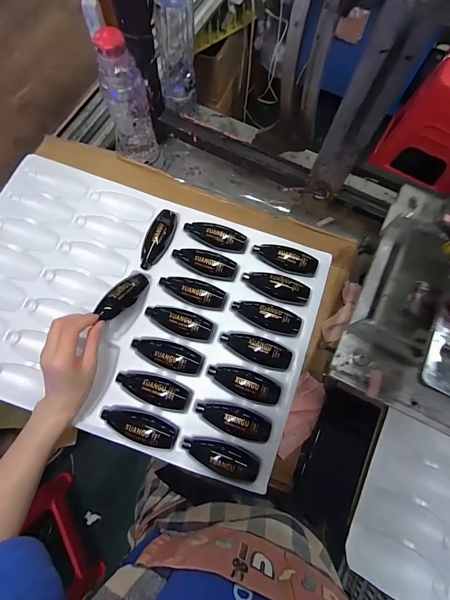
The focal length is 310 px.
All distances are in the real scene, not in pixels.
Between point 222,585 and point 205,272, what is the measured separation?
35.9 centimetres

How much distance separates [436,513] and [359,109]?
0.504m

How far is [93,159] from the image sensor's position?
55.3 cm

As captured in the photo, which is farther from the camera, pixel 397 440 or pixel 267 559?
pixel 397 440

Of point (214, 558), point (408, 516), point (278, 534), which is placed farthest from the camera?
point (408, 516)

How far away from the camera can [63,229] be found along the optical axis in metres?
0.492

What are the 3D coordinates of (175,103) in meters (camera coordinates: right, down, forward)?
(-0.087, -0.345, 0.540)

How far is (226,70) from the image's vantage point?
46.34 inches

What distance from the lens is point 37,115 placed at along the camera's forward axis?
0.662 m

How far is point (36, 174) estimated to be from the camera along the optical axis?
523mm

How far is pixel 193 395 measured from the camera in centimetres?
42.6

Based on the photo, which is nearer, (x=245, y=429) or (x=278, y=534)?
(x=278, y=534)

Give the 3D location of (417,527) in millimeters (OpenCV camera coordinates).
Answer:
(243, 288, 387)

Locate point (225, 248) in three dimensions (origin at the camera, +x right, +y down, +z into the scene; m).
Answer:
(0.000, -0.083, 0.492)

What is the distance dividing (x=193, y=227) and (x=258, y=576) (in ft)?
1.415

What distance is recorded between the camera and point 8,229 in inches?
19.33

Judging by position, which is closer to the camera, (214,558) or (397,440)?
(214,558)

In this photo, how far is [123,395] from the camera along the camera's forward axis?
428 mm

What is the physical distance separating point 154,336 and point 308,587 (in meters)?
0.319

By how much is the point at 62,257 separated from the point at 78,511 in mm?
1078

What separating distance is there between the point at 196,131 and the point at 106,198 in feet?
0.630

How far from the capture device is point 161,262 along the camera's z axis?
0.482 metres

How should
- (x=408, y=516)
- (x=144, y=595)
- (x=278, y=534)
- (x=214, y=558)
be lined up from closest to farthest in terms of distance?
(x=144, y=595) < (x=214, y=558) < (x=278, y=534) < (x=408, y=516)
